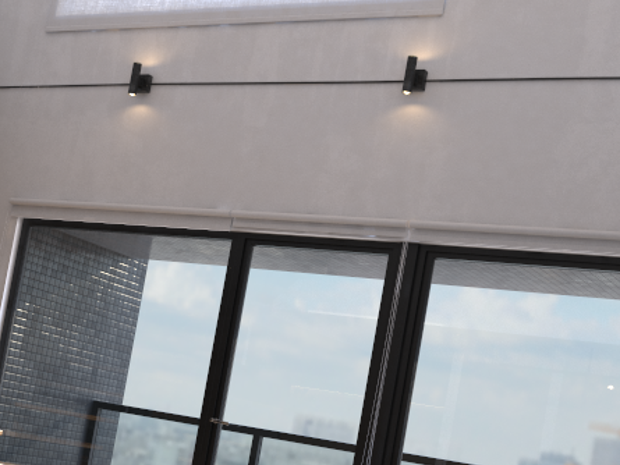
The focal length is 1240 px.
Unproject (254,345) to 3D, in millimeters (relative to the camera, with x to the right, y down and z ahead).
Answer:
(-298, 608, 6613)

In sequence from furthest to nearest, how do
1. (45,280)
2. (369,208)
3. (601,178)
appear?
1. (45,280)
2. (369,208)
3. (601,178)

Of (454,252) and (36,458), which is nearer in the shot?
(454,252)

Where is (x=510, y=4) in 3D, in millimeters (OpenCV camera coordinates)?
(968, -1100, 6312)

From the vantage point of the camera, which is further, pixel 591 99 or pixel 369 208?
pixel 369 208

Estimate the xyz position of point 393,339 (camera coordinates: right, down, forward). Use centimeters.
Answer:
(41, 53, 619)

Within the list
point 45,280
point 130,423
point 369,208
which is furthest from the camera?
point 45,280

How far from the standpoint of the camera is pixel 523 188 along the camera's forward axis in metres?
6.05

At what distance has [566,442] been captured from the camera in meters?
5.73

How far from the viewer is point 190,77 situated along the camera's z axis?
7128 millimetres

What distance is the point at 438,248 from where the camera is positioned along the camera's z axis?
623cm

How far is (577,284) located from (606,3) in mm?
1326

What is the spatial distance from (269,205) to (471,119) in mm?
1161

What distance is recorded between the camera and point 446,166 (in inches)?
246

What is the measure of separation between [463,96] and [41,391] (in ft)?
9.75

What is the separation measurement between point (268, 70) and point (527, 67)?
4.76ft

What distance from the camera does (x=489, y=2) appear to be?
6.37 metres

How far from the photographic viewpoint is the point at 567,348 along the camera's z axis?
5.84m

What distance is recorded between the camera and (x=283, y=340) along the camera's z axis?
6.54 metres

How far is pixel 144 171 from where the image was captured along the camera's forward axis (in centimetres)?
713

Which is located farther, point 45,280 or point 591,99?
point 45,280

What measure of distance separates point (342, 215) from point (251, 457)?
1.36m

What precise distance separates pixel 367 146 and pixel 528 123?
84cm
